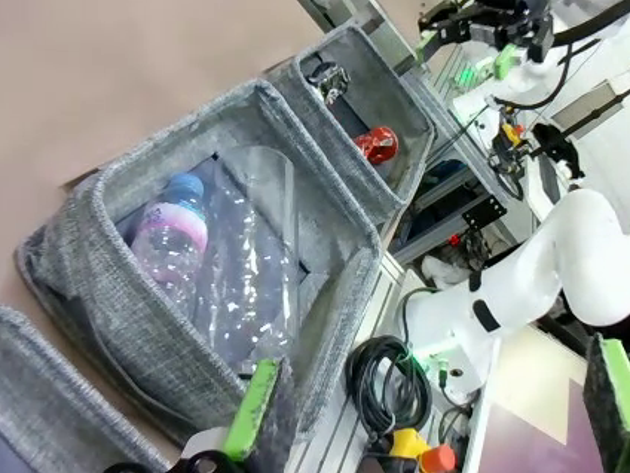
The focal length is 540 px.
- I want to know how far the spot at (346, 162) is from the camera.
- 59.9 centimeters
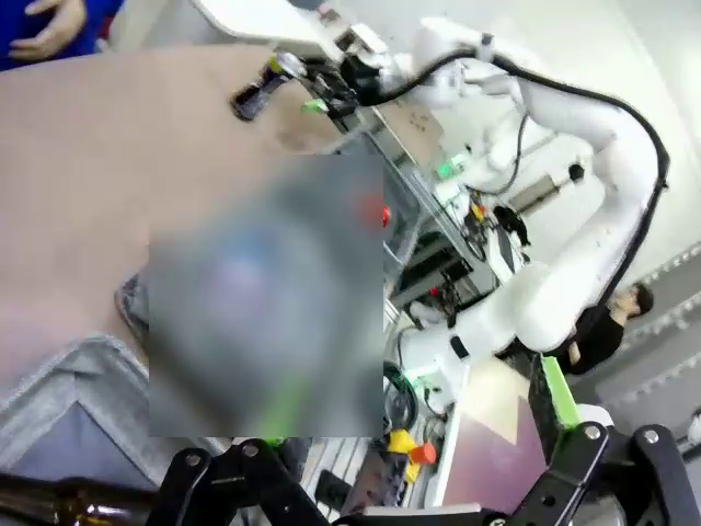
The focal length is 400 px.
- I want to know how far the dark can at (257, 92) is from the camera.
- 59.6 centimeters
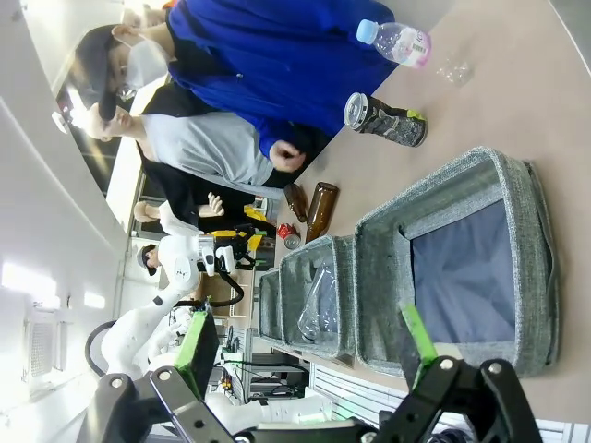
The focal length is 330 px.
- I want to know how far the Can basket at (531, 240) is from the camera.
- 24.7 centimeters
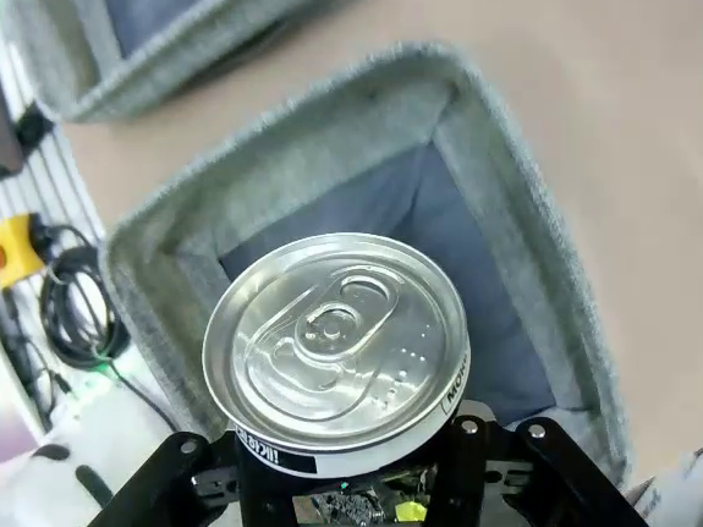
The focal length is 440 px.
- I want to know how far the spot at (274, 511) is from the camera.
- 7.9 centimeters
